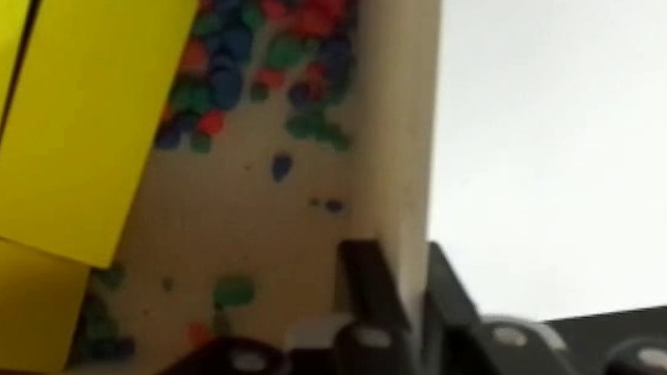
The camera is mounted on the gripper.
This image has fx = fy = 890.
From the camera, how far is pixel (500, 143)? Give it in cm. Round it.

approx. 22 cm

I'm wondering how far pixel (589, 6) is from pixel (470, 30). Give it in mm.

approx. 27 mm

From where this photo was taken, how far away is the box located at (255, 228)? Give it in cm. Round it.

approx. 20 cm

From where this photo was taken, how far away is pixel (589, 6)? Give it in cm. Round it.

approx. 21 cm

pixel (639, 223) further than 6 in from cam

yes

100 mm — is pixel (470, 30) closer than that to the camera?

no

